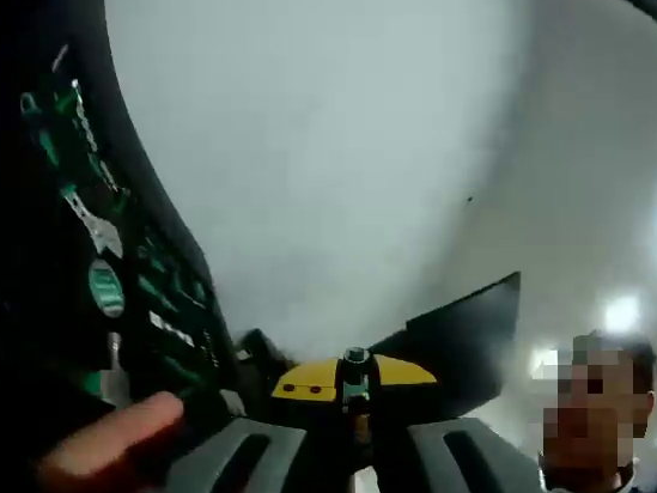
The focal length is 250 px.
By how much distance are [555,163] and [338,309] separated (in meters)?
1.603

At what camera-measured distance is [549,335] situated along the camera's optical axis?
49.21 inches

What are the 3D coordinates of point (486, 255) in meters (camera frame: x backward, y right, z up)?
(-1.699, 1.221, -0.072)

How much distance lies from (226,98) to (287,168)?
282 millimetres

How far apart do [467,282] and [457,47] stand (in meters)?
1.928

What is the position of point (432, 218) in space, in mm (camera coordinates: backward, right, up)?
(-1307, 570, 156)

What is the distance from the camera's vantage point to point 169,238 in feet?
1.315

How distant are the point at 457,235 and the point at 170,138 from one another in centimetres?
171.8

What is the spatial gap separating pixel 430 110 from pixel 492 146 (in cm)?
61.1

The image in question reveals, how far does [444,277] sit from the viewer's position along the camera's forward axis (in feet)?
6.857

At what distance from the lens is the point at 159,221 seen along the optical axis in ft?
1.247

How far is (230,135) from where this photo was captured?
0.555 meters

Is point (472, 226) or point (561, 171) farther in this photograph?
point (472, 226)

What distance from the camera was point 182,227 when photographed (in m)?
0.566

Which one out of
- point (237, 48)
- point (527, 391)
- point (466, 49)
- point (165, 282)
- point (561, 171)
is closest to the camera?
point (165, 282)

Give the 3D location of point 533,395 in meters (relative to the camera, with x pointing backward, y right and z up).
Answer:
(-1.444, 1.833, -1.394)

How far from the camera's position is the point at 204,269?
2.072 ft

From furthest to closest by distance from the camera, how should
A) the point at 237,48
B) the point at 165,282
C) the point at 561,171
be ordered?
the point at 561,171
the point at 237,48
the point at 165,282

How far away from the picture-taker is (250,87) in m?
0.487

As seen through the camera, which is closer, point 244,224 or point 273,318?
point 244,224

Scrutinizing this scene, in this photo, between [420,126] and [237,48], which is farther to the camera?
[420,126]

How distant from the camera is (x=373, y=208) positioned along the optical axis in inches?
40.42

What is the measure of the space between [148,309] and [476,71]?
46.89 inches
